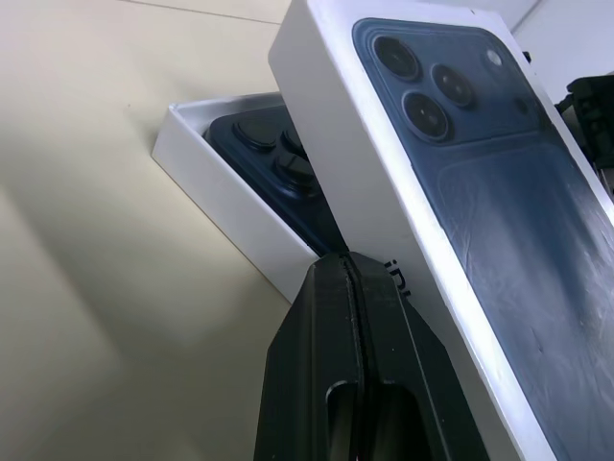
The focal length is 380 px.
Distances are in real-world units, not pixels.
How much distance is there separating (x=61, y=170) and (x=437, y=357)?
12.2cm

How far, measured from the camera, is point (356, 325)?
2.56 inches

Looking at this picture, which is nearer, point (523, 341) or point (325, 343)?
point (325, 343)

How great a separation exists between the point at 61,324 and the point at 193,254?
0.042 meters

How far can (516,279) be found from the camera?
95mm

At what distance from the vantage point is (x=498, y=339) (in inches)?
3.23

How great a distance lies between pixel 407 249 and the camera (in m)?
0.084

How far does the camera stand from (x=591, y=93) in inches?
5.33

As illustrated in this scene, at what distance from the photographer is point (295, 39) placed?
9.7 cm

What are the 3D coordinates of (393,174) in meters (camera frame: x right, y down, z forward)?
(0.019, -0.013, 0.085)

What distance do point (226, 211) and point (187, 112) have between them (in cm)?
3.7

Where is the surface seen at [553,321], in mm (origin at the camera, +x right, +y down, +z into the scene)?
(64, 24, 96)

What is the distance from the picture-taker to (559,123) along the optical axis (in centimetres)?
15.0

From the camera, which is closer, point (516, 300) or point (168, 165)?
point (516, 300)

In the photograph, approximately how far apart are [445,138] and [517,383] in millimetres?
63

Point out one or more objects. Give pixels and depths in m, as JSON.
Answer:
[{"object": "white box", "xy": [230, 216], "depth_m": 0.125}, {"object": "lid", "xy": [460, 192], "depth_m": 0.096}, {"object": "dark navy phone", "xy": [278, 163], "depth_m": 0.123}]

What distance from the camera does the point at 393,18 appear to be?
4.39 inches

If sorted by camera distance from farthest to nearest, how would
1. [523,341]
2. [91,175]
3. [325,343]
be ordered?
1. [91,175]
2. [523,341]
3. [325,343]
